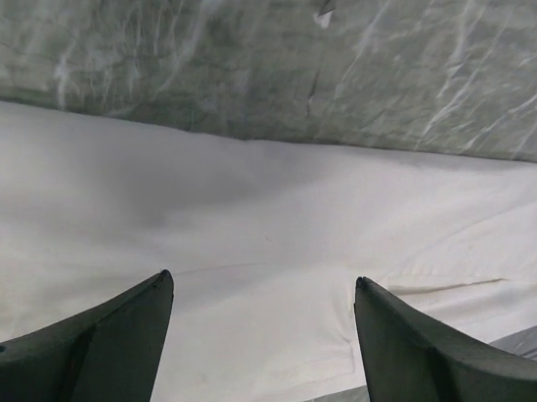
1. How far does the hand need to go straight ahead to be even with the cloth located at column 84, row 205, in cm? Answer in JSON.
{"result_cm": 3.6}
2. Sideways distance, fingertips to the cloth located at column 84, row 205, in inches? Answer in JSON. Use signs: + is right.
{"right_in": -3.2}
